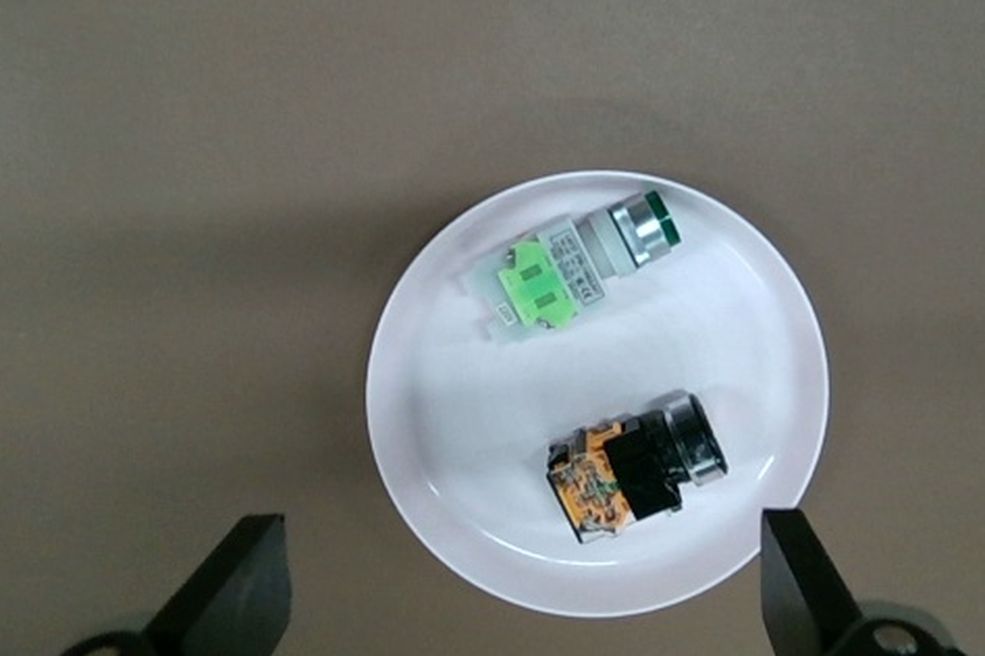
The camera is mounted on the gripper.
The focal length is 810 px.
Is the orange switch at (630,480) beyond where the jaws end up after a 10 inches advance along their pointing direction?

No.

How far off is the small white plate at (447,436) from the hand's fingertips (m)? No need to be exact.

0.18 metres.

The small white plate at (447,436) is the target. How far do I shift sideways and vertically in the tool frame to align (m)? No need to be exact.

Left by 0.04 metres; down by 0.05 metres.

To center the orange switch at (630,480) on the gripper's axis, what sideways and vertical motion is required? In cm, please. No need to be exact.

Right by 3 centimetres; down by 5 centimetres.

